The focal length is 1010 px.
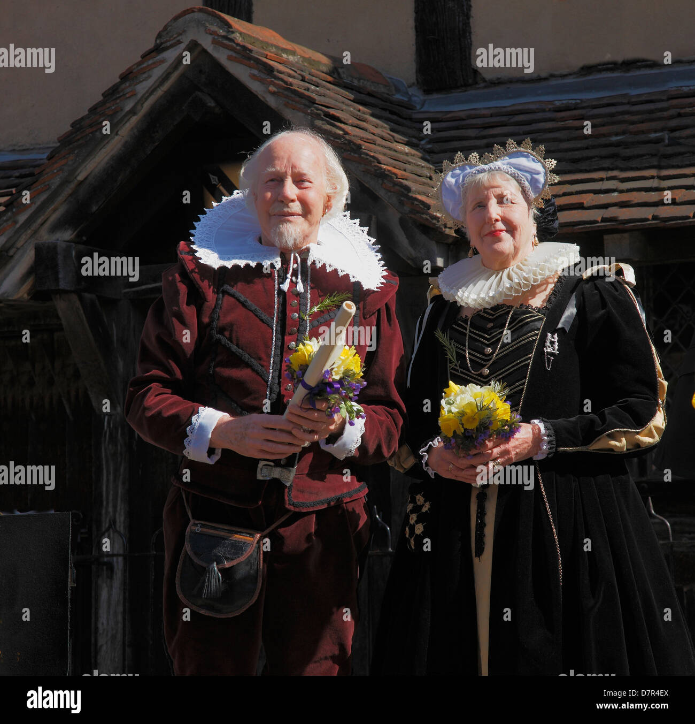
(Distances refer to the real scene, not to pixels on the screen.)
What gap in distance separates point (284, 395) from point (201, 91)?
8.64 ft

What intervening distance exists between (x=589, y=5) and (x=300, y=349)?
413cm

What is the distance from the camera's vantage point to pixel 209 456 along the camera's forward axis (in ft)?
9.63

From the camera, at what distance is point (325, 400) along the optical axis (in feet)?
9.14

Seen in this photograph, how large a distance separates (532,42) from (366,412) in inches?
152

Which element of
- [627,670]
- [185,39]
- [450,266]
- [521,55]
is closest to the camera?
[627,670]

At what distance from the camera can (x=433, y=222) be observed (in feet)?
14.9

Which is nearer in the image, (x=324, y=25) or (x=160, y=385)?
(x=160, y=385)

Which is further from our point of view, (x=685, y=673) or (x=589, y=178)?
(x=589, y=178)

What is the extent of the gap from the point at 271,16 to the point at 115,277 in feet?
6.96

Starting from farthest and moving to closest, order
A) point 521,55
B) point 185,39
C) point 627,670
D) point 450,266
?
1. point 521,55
2. point 185,39
3. point 450,266
4. point 627,670

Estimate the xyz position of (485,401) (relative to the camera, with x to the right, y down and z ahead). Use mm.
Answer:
(405, 116, 2965)

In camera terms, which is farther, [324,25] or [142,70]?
[324,25]

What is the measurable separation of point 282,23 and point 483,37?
132 centimetres

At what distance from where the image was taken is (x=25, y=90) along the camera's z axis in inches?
280

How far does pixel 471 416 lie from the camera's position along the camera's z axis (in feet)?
9.72

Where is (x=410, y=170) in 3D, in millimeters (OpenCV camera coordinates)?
(312, -951, 5027)

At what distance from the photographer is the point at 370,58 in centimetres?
639

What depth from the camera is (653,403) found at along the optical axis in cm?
309

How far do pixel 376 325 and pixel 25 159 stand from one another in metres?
4.39

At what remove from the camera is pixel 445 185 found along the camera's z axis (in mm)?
3465

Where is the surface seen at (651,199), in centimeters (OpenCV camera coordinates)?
(144, -77, 478)

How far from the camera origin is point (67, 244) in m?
5.25
